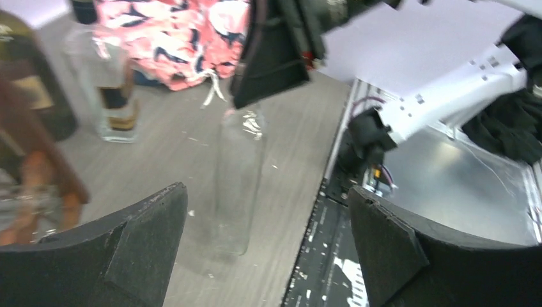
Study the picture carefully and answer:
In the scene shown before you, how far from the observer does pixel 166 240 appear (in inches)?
4.65

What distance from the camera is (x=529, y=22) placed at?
378 mm

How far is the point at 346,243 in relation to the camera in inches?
19.74

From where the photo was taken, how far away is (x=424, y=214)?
58.4cm

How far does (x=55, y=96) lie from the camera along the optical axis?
1.364ft

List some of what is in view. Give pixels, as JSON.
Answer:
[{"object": "bottle", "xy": [235, 173]}]

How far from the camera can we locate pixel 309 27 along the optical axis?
9.37 inches

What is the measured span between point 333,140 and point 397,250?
56.6cm

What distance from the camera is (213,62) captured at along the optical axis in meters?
0.625

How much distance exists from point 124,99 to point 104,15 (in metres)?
0.368

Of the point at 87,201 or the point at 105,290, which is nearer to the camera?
the point at 105,290

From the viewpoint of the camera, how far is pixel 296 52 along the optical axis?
24.9 centimetres

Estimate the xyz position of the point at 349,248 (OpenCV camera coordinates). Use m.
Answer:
(0.143, 0.168, 0.498)

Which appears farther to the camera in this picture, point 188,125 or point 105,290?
point 188,125

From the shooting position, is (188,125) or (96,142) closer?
(96,142)

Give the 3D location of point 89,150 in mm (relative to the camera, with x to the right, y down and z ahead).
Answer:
(-319, -8, 481)

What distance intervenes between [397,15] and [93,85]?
2.073ft

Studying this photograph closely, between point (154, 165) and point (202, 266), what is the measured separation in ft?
0.649
